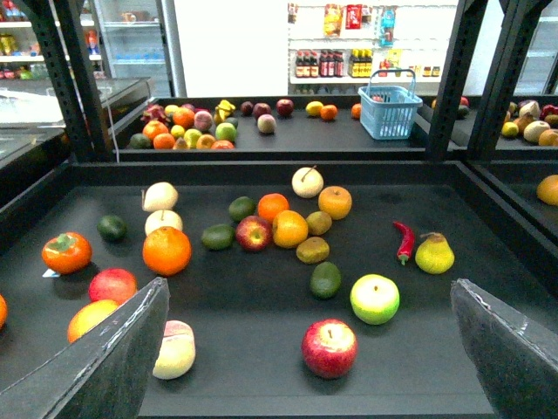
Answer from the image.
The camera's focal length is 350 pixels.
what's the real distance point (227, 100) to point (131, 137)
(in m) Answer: Around 0.657 metres, point to point.
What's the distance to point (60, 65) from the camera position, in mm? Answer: 895 millimetres.
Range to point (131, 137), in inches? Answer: Estimated at 57.7 inches.
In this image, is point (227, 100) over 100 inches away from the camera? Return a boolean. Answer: False
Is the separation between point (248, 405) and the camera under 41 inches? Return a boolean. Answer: True
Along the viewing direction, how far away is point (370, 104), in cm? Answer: The depth is 144.2 centimetres.
